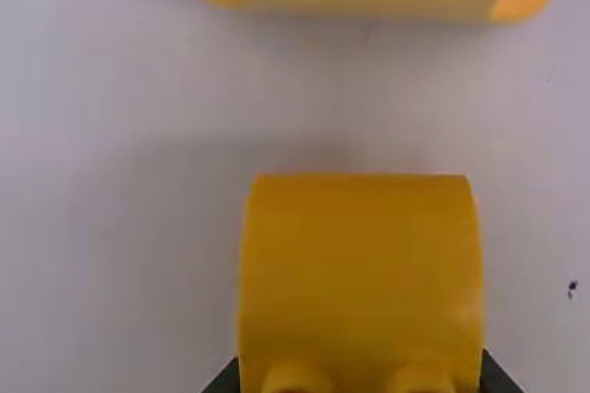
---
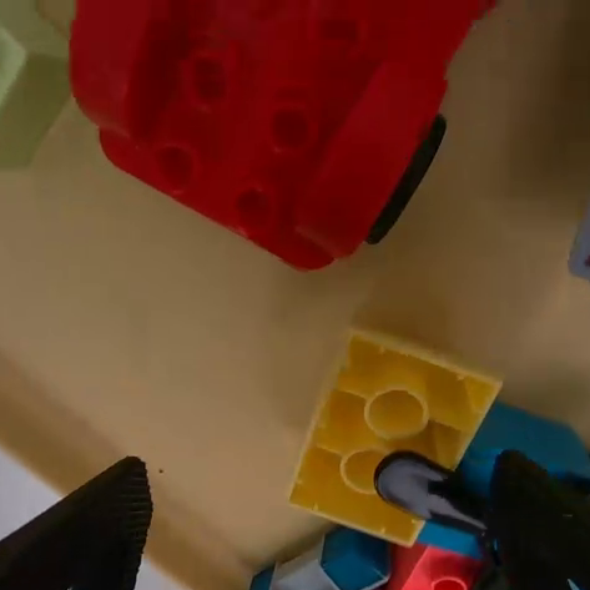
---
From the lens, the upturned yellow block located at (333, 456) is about 11.4 centimeters away.
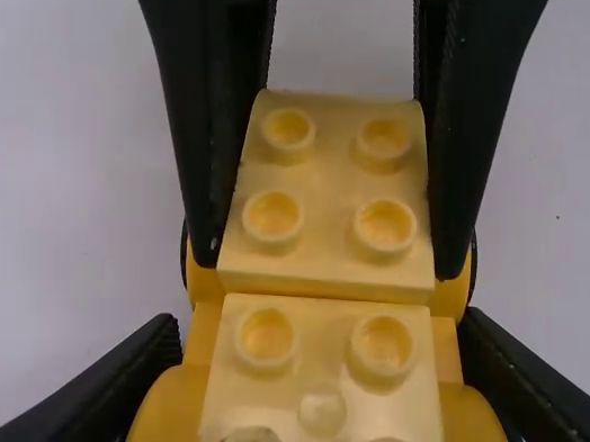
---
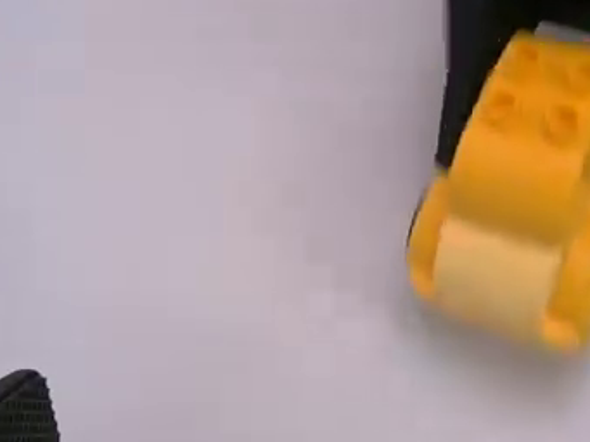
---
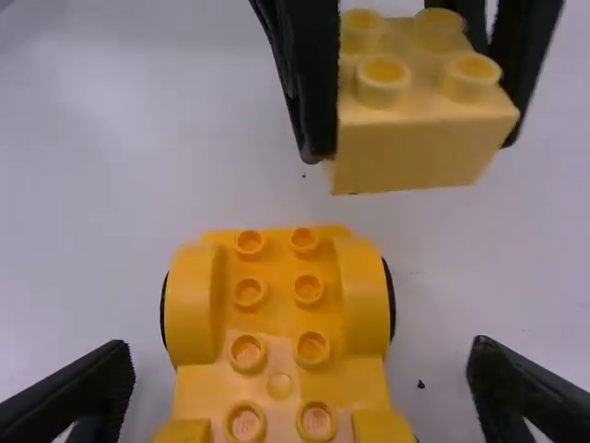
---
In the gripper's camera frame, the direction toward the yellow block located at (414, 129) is up.
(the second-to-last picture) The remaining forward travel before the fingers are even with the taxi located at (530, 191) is 7.9 centimeters.
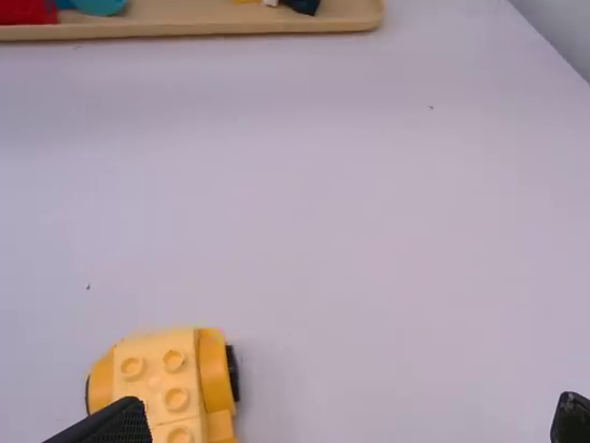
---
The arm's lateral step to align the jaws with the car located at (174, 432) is 6.4 centimeters to the left.
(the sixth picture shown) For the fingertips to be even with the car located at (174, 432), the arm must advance 4.2 centimeters.
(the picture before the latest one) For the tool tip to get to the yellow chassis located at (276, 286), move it 0.6 centimeters to the left, 1.3 centimeters up and 1.4 centimeters forward.
